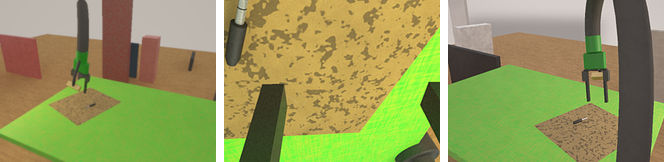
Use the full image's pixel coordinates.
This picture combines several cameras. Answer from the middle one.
In camera coordinates, the plug at pixel (237, 30) has a depth of 6 in.
In camera coordinates, pixel (414, 8) has a depth of 8 in.
In camera coordinates, pixel (346, 15) has a depth of 7 in.
In camera coordinates, pixel (263, 12) has a depth of 6 in.
In camera coordinates, pixel (272, 93) has a depth of 3 in.
In camera coordinates, pixel (283, 75) has a depth of 8 in.
Between pixel (285, 85) and pixel (280, 31), the one closer to the camera is pixel (280, 31).
Taking depth into account, pixel (414, 8) and the plug at pixel (237, 30) are 6 in apart.
